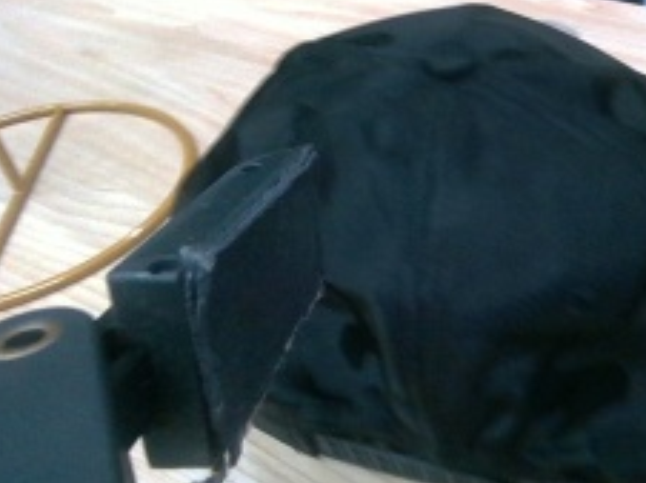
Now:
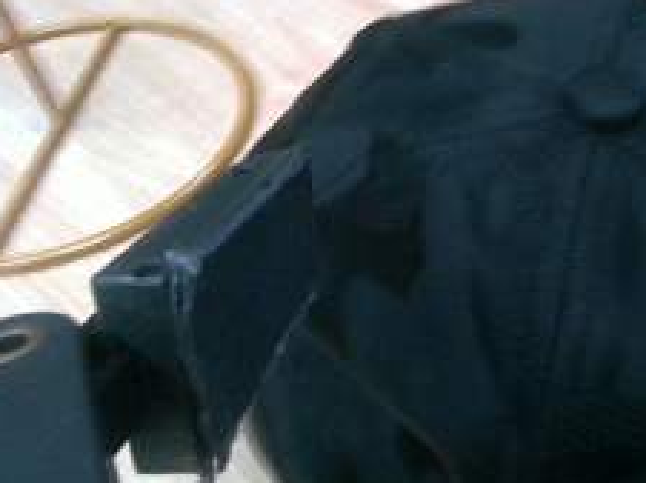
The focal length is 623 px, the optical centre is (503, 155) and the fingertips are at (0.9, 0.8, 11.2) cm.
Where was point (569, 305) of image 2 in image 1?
[435, 185]
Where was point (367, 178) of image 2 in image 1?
[298, 139]
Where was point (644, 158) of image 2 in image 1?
[480, 92]
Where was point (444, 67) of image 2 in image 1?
[341, 62]
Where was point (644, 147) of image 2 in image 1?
[479, 86]
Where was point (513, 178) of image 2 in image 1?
[391, 115]
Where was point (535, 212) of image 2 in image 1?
[407, 131]
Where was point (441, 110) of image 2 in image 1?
[341, 85]
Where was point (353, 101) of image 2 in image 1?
[277, 96]
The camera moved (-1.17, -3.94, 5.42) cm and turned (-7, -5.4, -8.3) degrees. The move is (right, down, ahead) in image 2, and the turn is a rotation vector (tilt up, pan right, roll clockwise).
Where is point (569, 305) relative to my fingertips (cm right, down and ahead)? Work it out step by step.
Match in image 1: (435, 185)
Lens distortion: small
With the camera's turn undone = (435, 185) rotated by (7, 5.4, 8.3) degrees = (496, 103)
Parallax in y = 103 − 305 = -202 px
Pixels from centre = 103 − 155 = -52 px
Depth = (focal length × move down − pixels from centre × move ahead) ÷ parallax = (623 × (-3.94) − (-52) × 5.42) ÷ (-202) = (-2454.62 − (-281.84)) ÷ (-202) = -2172.78 ÷ (-202) = 10.8 cm
Right of the camera = (x − centre x) × depth ÷ focal length = (569 − 503) × 10.8 ÷ 623 = 1.1 cm
Down from the camera = (y − centre y) × depth ÷ focal length = (305 − 155) × 10.8 ÷ 623 = 2.6 cm
Offset = (right, down, depth) − fingertips = (1.1, 2.6, 10.8) − (0.9, 0.8, 11.2) = (0.2, 1.8, -0.4) cm
Would the fingertips close on that exact spot? maybe
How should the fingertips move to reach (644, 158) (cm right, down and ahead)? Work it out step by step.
Match in image 1: (480, 92)
Lens distortion: small
With the camera's turn undone = (480, 92) rotated by (7, 5.4, 8.3) degrees = (554, 15)
Parallax in y = 15 − 158 = -143 px
Pixels from centre = 15 − 155 = -140 px
Depth = (focal length × move down − pixels from centre × move ahead) ÷ parallax = (623 × (-3.94) − (-140) × 5.42) ÷ (-143) = (-2454.62 − (-758.8)) ÷ (-143) = -1695.82 ÷ (-143) = 11.9 cm
Right of the camera = (x − centre x) × depth ÷ focal length = (644 − 503) × 11.9 ÷ 623 = 2.7 cm
Down from the camera = (y − centre y) × depth ÷ focal length = (158 − 155) × 11.9 ÷ 623 = 0.1 cm
Offset = (right, down, depth) − fingertips = (2.7, 0.1, 11.9) − (0.9, 0.8, 11.2) = (1.8, -0.7, 0.7) cm
Would the fingertips close on that exact spot? maybe
